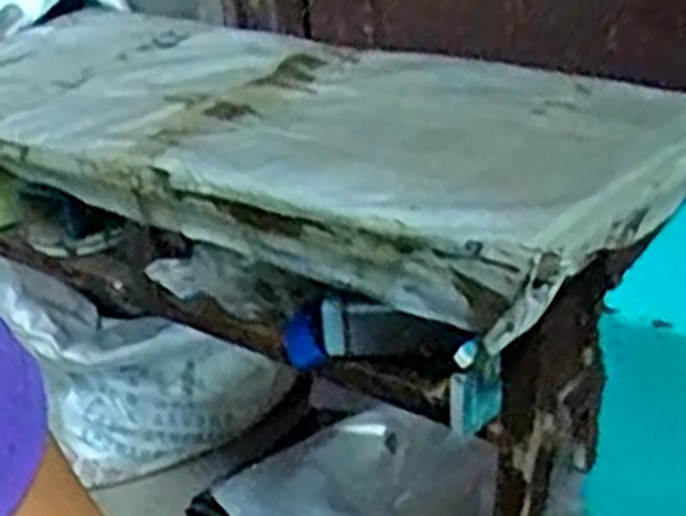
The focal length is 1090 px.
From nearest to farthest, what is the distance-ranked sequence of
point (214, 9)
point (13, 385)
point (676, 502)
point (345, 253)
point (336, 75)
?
point (13, 385), point (676, 502), point (345, 253), point (336, 75), point (214, 9)

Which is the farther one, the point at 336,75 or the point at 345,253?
the point at 336,75

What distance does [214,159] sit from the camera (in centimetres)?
104.9

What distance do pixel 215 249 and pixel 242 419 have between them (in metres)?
0.47

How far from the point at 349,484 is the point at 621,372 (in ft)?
3.66

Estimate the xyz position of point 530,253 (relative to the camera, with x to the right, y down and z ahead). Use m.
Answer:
(0.139, -0.003, 0.828)

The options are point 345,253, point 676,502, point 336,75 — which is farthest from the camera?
point 336,75

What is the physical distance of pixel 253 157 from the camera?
1.06 meters

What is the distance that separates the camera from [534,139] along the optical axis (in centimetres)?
108.2

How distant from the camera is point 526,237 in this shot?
2.851 feet

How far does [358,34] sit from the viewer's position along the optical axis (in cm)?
163.6

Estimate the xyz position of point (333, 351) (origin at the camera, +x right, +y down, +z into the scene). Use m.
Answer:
(-0.009, 0.086, 1.009)

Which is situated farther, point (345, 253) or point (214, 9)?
point (214, 9)

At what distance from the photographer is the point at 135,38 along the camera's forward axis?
4.589 feet

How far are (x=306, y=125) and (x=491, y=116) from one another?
18.8 centimetres

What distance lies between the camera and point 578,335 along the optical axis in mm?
874

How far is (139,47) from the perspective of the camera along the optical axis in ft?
4.47

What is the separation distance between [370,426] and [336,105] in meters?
0.48

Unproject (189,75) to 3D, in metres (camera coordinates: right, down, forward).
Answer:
(-0.176, -0.209, 1.252)

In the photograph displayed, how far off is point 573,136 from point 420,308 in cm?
26.7

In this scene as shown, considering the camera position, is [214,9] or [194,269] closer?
[194,269]

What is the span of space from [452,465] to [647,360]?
105.8 cm

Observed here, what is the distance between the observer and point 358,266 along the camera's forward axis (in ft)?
3.01
